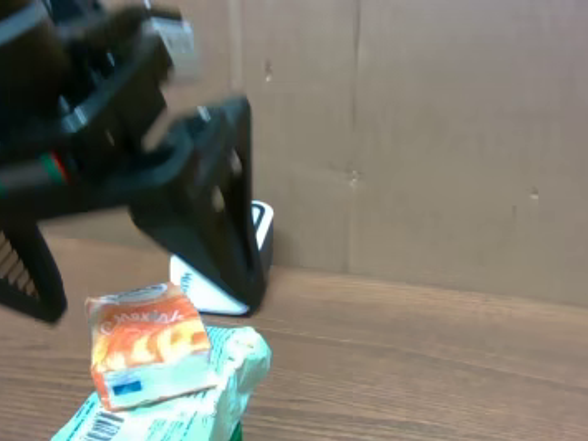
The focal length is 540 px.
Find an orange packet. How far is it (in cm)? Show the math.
Position in the image: (151, 353)
Edge pixels: (91, 357), (206, 333)
Apparent span = sqrt((206 - 91)^2 + (357 - 333)^2) = 117 px
Actual span ≈ 5.2 cm
Distance = focal length * actual span / apparent span = 540 * 5.2 / 117 = 24.0 cm
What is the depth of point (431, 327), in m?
0.54
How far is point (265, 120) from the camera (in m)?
0.61
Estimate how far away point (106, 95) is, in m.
0.15
